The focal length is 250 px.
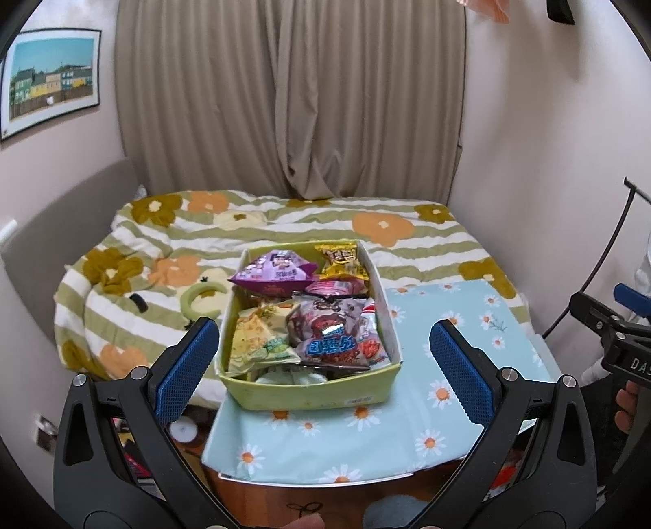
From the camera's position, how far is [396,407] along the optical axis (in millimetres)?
351

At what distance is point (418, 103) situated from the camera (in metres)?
1.279

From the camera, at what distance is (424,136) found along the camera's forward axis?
138.9 centimetres

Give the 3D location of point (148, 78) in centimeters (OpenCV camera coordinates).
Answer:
(-103.1, -100.8, 91.4)

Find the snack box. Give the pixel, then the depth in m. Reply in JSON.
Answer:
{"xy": [309, 397], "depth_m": 0.304}

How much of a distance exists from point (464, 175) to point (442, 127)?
336 mm

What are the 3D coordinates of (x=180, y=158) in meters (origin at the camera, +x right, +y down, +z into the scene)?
(-0.889, -0.574, 1.279)

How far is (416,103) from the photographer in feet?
4.218

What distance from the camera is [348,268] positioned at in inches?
17.31

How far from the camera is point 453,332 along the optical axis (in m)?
0.099

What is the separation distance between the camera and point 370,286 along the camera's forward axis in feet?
1.512

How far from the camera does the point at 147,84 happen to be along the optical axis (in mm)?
936

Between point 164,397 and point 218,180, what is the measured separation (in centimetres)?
159.8

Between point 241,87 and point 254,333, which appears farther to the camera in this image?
point 241,87

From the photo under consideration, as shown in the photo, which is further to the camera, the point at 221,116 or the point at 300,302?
the point at 221,116

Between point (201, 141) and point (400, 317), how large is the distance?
1.425m

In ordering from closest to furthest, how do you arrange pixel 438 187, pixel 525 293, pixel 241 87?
pixel 525 293 < pixel 241 87 < pixel 438 187

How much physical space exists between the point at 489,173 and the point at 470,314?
0.985 meters
